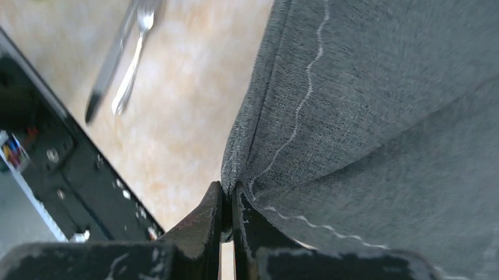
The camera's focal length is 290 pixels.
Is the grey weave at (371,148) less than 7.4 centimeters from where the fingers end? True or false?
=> False.
